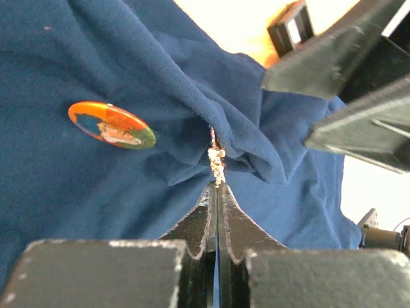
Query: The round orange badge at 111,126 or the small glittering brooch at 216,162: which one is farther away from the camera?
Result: round orange badge
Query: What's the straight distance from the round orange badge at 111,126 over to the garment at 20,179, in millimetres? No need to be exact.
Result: 56
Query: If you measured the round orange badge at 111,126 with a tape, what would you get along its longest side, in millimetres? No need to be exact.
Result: 54
